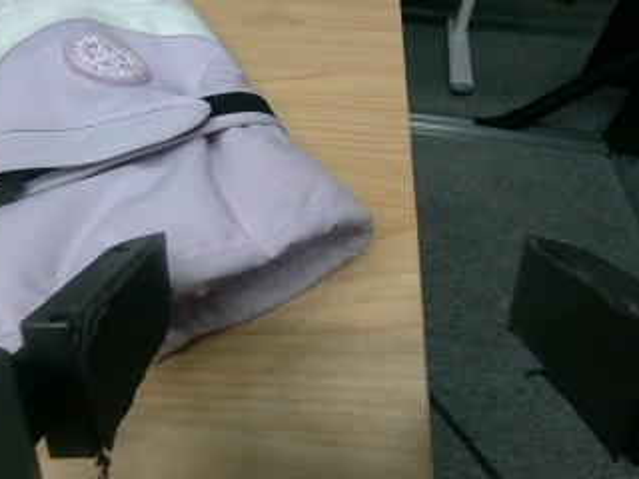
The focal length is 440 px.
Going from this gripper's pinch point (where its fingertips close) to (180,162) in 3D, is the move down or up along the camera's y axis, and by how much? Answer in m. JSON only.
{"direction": "up", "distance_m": 0.030}

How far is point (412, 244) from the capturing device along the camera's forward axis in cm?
15.6

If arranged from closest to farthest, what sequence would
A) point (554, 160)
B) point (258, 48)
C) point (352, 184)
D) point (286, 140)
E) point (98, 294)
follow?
1. point (98, 294)
2. point (286, 140)
3. point (352, 184)
4. point (258, 48)
5. point (554, 160)

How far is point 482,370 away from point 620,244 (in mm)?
489

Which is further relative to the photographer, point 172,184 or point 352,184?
point 352,184

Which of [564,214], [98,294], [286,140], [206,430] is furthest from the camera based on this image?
[564,214]

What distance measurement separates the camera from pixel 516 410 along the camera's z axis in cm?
74.1

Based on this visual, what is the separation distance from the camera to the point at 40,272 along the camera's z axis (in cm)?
9.5

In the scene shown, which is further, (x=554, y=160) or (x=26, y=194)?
(x=554, y=160)

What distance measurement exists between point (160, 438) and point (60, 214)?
62 millimetres

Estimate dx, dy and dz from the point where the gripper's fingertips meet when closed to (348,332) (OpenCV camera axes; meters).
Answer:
(0.006, 0.021, 0.017)

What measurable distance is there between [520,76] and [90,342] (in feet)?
5.324

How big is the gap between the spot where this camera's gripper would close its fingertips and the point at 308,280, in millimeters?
29

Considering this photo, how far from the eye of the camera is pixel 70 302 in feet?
0.208

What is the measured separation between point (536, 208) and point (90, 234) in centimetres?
110.4

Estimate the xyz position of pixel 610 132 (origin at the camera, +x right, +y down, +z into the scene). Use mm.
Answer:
(767, -283, 1184)

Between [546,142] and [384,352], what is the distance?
1.273 metres

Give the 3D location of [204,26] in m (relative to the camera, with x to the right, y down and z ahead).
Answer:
(-0.053, -0.098, 0.195)

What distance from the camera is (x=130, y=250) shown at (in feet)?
0.269

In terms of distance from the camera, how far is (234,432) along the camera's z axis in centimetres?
10.9

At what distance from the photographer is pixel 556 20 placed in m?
1.732

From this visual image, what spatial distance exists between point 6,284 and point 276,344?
2.72 inches

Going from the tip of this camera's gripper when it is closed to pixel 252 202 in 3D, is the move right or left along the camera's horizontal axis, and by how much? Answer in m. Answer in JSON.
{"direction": "left", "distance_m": 0.023}

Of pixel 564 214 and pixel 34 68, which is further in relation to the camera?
pixel 564 214

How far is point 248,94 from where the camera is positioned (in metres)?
0.157

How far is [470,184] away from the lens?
3.552ft

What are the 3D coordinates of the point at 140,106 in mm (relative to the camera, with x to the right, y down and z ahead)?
(-61, -45, 144)
